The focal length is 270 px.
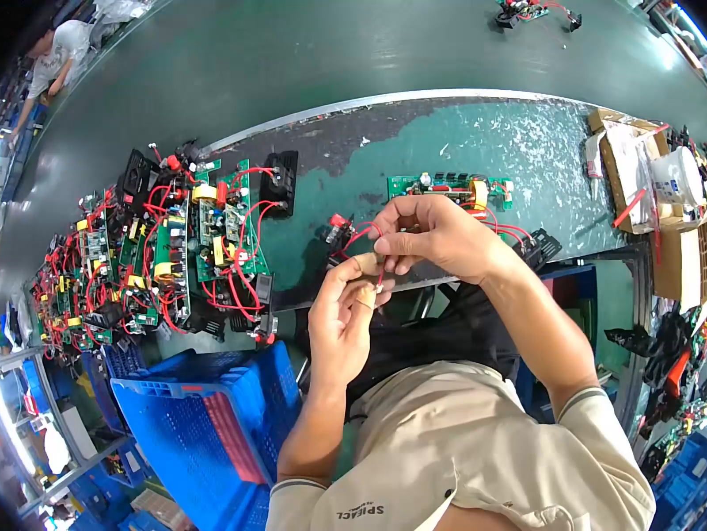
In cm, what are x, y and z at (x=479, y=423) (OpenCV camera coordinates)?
(15.8, 19.8, 27.4)

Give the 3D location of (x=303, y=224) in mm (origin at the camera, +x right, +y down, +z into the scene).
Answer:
(-68, -56, 361)

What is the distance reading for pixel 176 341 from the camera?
122.2cm

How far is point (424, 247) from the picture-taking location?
22.8 centimetres

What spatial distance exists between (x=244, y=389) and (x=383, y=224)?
0.351 m

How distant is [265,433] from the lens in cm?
41.7

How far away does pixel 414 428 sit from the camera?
304mm

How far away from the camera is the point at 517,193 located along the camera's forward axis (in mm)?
330

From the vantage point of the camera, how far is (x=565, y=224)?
324mm

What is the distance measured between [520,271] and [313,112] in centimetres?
35.1

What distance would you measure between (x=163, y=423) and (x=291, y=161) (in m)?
0.724

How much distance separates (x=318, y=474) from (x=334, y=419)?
129 mm

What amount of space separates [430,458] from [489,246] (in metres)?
0.233

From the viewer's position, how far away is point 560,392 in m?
0.242

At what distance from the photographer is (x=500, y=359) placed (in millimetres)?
435

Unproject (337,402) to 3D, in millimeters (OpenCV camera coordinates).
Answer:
(-18, 145, 265)

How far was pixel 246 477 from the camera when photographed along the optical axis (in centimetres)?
70.0

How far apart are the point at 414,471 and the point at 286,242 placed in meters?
0.324
